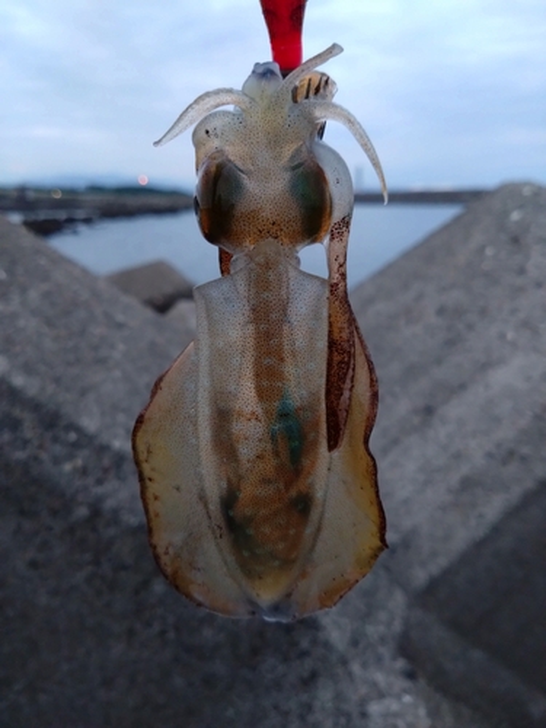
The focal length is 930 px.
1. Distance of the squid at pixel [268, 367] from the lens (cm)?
~30.2 centimeters
